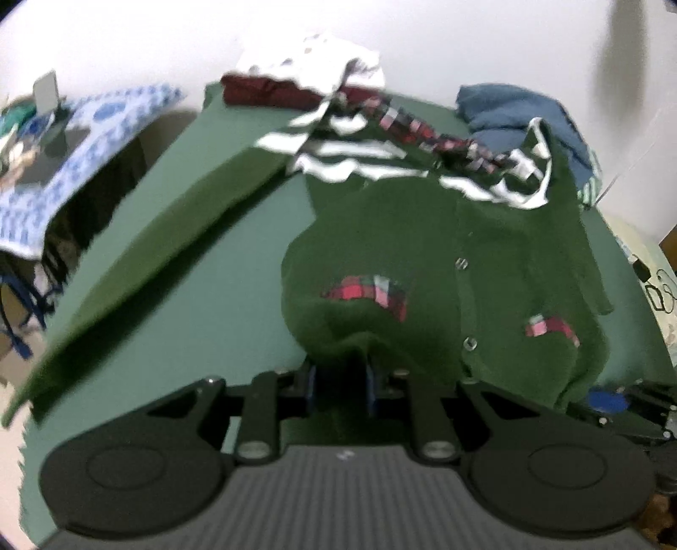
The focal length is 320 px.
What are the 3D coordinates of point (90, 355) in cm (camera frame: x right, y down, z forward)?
(-18.5, 5.0, 16.8)

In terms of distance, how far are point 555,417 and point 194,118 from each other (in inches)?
32.47

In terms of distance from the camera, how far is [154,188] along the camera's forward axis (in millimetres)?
292

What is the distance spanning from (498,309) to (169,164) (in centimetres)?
38.5

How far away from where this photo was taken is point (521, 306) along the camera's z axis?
24.5cm

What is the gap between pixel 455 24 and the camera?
44.9 centimetres

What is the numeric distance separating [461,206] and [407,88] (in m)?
0.448

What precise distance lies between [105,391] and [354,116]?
39.3 cm

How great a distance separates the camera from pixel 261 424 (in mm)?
71

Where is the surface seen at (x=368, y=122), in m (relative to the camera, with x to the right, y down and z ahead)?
(0.027, -0.201, 0.356)

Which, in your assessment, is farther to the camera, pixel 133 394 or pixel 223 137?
pixel 223 137

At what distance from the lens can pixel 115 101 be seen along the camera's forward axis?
0.421 m

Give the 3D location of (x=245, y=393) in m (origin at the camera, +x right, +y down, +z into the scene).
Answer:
(-0.032, 0.034, 0.094)

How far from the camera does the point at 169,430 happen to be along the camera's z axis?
61 mm

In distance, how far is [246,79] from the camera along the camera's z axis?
39.2cm

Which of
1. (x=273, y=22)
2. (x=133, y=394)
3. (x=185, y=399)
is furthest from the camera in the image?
(x=273, y=22)

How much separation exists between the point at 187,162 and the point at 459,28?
0.580m

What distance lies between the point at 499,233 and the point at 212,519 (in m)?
0.330

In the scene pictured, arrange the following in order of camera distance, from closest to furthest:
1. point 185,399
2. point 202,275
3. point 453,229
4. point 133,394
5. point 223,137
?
point 185,399
point 133,394
point 202,275
point 453,229
point 223,137

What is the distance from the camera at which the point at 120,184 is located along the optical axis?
0.524m

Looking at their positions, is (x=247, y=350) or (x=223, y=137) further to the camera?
(x=223, y=137)

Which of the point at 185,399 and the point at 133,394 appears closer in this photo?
the point at 185,399

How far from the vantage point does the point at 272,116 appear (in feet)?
1.370
